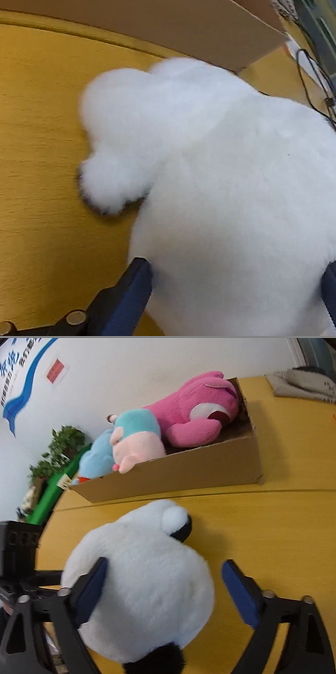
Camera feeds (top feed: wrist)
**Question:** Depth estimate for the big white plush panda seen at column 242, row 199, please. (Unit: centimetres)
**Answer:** 10 cm

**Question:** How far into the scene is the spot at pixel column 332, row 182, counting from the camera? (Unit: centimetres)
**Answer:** 10 cm

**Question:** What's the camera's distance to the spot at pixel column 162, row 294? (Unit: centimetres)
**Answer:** 12 cm

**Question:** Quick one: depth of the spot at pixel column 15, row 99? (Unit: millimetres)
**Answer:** 152 mm

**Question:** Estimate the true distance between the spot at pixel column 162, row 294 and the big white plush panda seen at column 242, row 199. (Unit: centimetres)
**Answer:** 6 cm

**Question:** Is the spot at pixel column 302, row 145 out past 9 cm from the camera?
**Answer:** yes

